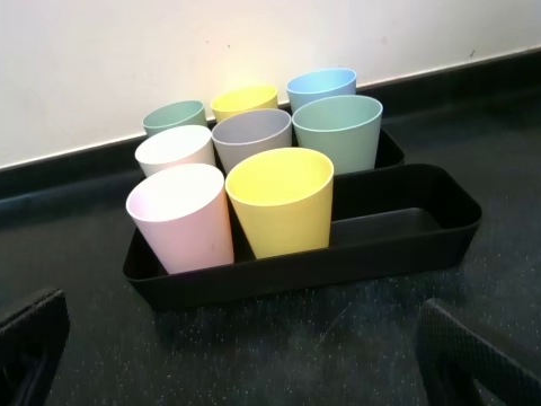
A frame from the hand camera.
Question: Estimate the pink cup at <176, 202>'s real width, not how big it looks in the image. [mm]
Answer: A grasp on the pink cup at <176, 202> requires a jaw opening of about 65 millimetres.

